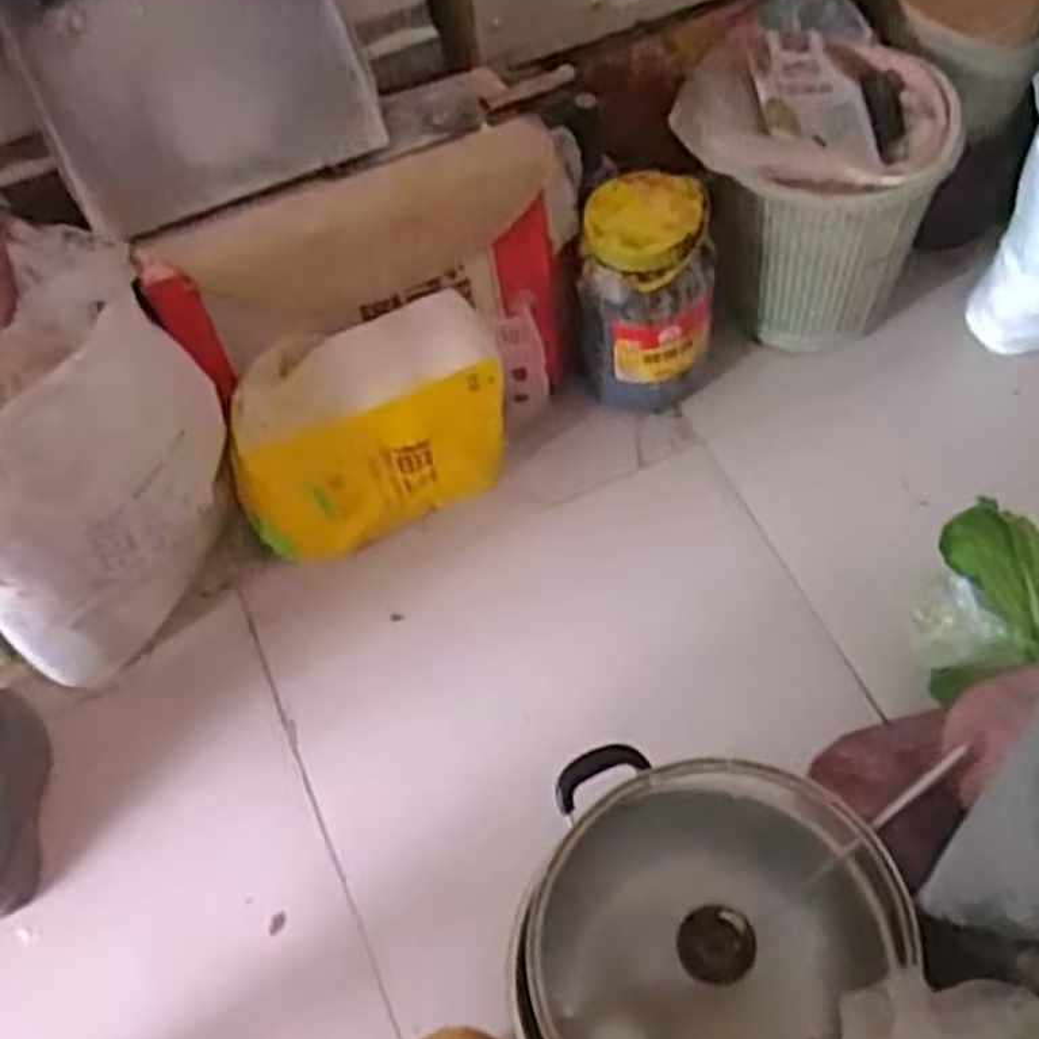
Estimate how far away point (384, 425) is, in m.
1.194
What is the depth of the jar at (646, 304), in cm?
131.3
